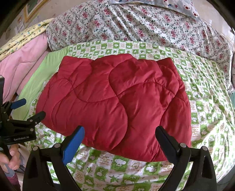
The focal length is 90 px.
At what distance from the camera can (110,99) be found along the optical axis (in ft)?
0.627

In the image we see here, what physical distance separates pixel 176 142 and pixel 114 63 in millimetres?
255

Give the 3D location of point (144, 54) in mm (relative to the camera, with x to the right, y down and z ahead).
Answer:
(141, -259, 445)

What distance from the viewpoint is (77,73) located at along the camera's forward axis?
260mm

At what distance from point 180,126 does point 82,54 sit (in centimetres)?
65.8

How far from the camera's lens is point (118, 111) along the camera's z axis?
0.571 ft

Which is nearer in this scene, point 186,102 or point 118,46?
point 186,102

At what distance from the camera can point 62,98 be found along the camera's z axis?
0.722 feet

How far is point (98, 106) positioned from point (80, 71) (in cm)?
15.7

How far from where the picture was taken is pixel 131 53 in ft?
1.542

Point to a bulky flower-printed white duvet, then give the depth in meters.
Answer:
[132,24], 0.394 meters

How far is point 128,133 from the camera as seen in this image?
153 millimetres

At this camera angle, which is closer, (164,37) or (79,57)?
(164,37)

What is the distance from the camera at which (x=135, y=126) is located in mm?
156

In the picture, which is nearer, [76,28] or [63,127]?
[63,127]

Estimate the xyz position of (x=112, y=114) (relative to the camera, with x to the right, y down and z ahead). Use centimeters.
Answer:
(-1.2, 2.7, 17.1)

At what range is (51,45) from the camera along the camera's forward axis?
0.540 meters

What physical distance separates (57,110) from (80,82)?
100 millimetres
